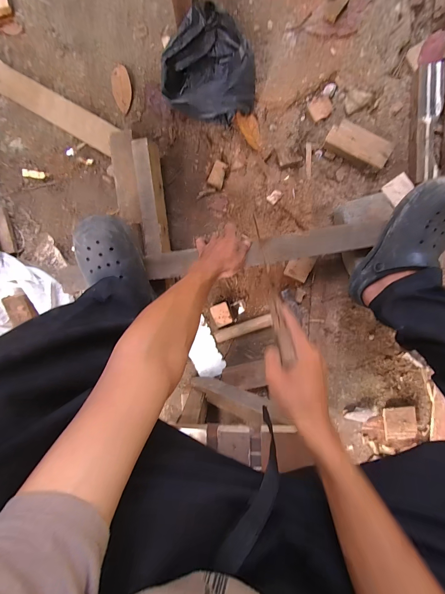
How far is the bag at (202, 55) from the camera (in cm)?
60.3
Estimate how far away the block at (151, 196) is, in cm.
61.6
